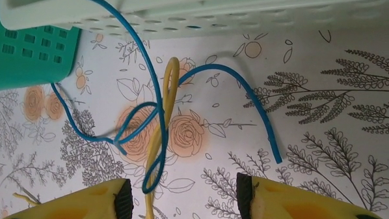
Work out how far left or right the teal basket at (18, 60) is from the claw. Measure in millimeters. Left by 115mm.
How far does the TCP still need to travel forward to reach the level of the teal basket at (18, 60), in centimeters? 10.0cm.
